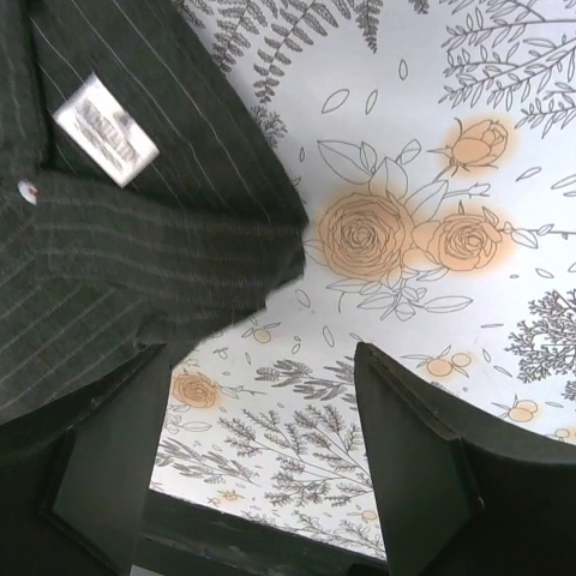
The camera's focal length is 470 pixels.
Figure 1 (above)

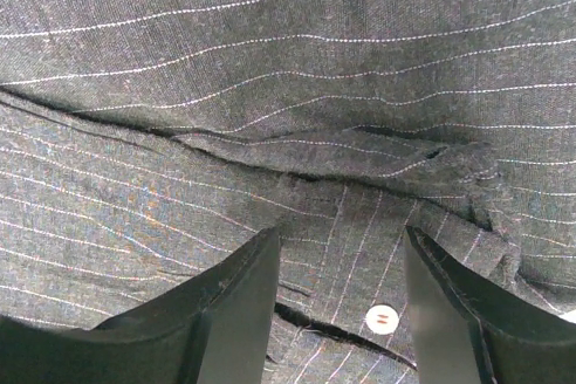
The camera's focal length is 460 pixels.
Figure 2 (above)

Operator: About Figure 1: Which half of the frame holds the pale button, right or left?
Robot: left
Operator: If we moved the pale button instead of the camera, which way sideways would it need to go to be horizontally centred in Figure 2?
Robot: left
